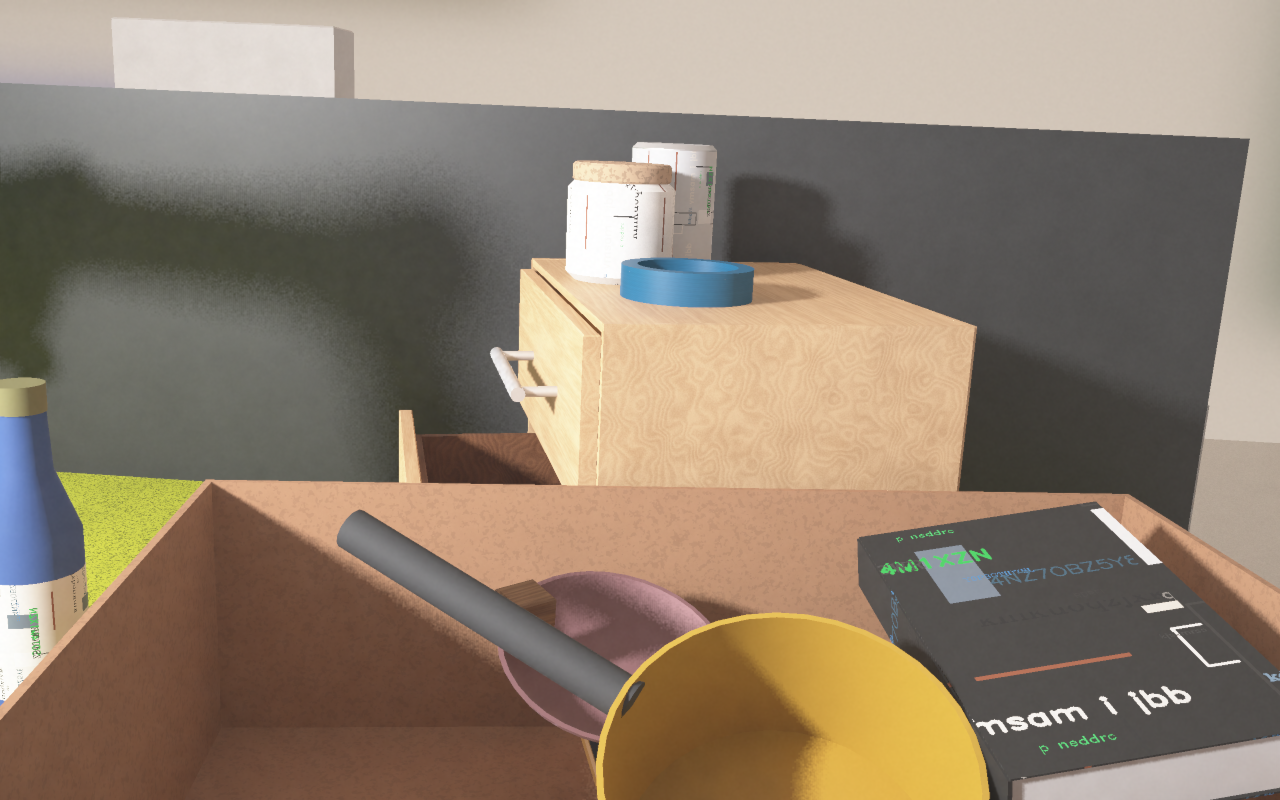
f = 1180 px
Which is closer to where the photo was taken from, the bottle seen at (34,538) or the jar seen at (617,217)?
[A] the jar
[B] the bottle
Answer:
B
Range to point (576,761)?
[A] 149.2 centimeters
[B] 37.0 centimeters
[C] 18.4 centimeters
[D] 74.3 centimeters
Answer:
D
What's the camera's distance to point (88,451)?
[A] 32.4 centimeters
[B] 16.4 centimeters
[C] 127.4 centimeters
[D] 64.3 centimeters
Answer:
C
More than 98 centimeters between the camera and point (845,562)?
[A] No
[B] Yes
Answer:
A
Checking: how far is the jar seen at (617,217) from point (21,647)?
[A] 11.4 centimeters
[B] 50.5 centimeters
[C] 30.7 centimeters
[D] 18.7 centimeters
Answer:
B
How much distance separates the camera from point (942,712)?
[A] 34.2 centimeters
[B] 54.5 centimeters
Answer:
B
